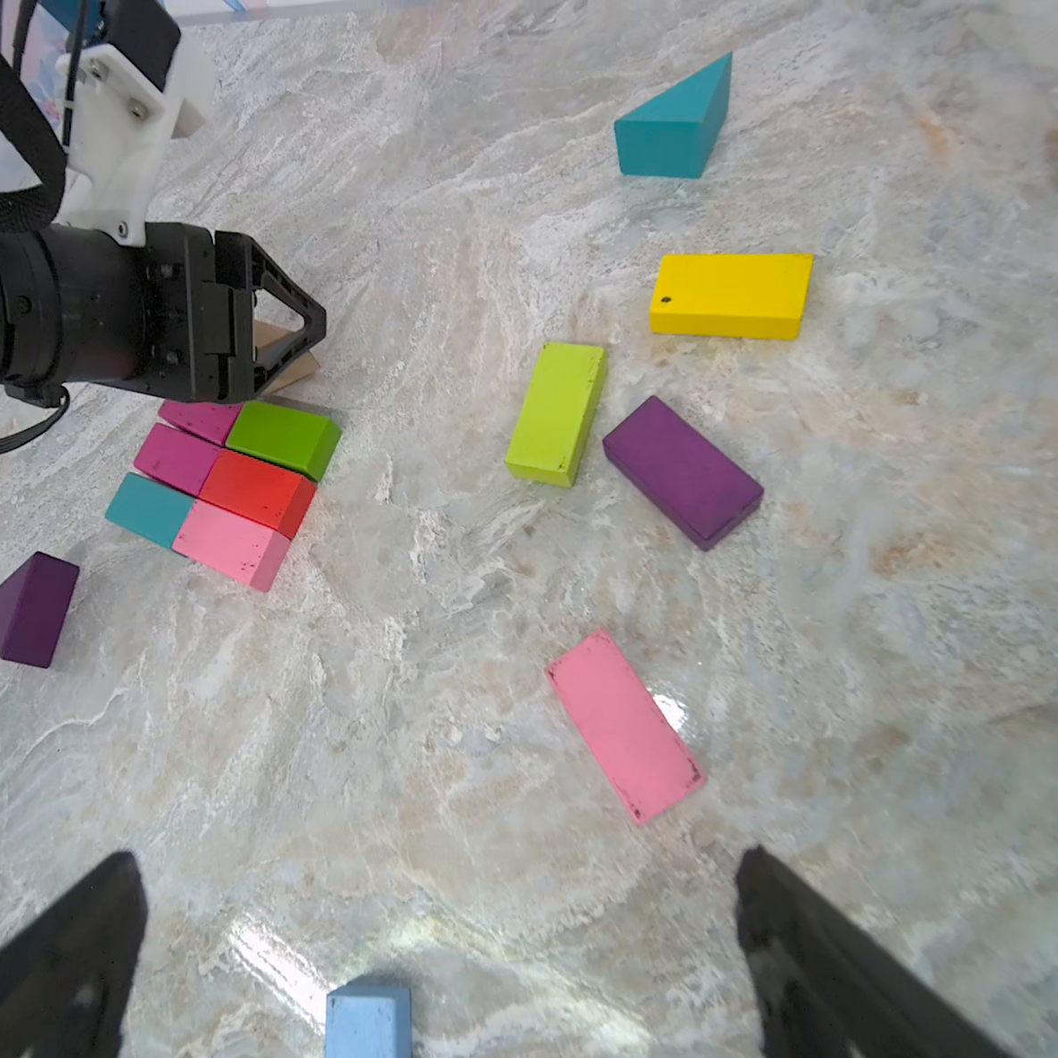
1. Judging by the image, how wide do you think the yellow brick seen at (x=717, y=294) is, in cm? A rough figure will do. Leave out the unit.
3
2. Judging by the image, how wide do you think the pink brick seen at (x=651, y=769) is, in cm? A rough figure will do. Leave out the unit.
3
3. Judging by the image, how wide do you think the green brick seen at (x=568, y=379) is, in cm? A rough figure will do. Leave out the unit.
3
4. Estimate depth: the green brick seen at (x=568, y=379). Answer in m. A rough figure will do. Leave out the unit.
0.27
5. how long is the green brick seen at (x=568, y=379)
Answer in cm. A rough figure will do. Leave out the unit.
6
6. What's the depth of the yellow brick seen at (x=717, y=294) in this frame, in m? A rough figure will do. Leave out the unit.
0.26
